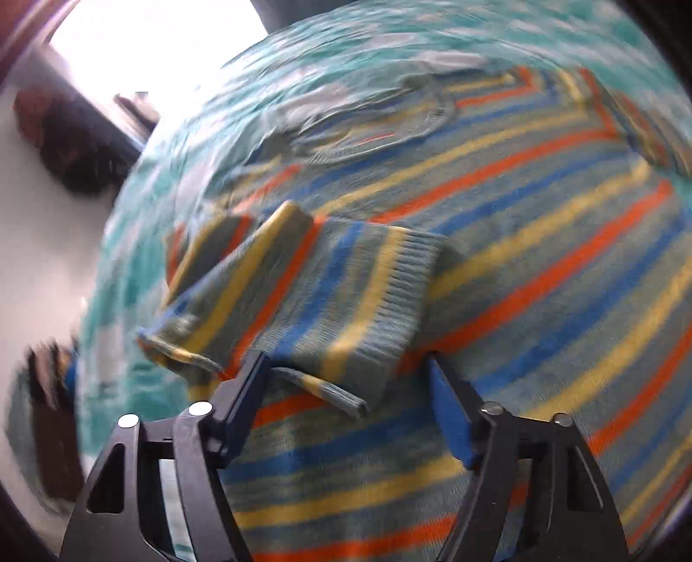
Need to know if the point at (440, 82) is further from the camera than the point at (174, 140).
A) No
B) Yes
A) No
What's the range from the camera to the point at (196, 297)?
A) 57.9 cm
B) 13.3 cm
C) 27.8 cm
B) 13.3 cm
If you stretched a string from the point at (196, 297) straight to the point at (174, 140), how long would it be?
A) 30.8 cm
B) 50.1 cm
B) 50.1 cm
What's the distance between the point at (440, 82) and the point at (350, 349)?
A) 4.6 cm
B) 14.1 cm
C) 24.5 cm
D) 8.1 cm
C) 24.5 cm
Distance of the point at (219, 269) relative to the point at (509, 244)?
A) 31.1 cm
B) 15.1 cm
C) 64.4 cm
B) 15.1 cm
